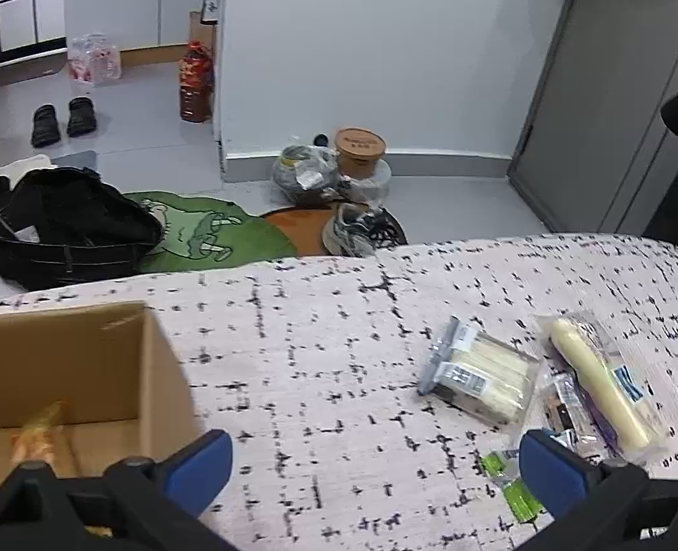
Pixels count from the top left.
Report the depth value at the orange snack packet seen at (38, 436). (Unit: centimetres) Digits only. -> 20.8
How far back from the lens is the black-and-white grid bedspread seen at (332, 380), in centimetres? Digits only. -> 31.1
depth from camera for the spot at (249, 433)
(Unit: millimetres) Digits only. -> 276
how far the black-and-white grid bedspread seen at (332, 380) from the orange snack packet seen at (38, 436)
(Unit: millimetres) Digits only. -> 190
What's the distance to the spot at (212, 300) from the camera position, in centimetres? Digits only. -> 34.4
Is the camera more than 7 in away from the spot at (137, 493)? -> no
